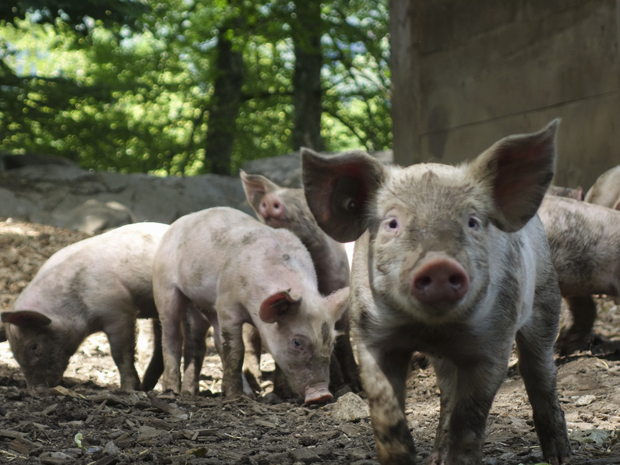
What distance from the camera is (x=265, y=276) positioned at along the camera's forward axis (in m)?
5.81

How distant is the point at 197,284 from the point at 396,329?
3.37 m

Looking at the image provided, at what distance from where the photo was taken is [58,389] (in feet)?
17.6

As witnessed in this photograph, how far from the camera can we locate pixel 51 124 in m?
17.4

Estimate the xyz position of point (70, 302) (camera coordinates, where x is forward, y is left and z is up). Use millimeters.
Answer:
(6730, 1993, -583)

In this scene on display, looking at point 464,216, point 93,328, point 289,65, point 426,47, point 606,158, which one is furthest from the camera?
point 289,65

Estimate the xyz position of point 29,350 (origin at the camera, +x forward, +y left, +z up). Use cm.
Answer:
(646, 225, -94)

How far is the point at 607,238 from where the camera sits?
621 centimetres

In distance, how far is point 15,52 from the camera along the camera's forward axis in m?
20.9

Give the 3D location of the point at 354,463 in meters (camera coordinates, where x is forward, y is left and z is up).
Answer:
(3.71, -0.20, -1.05)

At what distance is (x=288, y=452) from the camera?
405 centimetres

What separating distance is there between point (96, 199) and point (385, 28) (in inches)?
416

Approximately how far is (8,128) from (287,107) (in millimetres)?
8901

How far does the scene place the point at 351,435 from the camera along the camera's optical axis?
456 centimetres

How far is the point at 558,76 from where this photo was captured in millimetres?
9076

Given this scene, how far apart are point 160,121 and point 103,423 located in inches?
779

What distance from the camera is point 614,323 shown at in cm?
828

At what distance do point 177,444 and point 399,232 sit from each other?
6.37 feet

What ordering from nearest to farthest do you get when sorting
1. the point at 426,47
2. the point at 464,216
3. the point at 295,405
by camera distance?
the point at 464,216 < the point at 295,405 < the point at 426,47

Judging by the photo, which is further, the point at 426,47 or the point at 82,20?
the point at 82,20

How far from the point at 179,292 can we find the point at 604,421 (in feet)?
10.9

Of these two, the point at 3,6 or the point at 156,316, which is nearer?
the point at 156,316

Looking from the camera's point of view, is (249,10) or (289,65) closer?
(249,10)
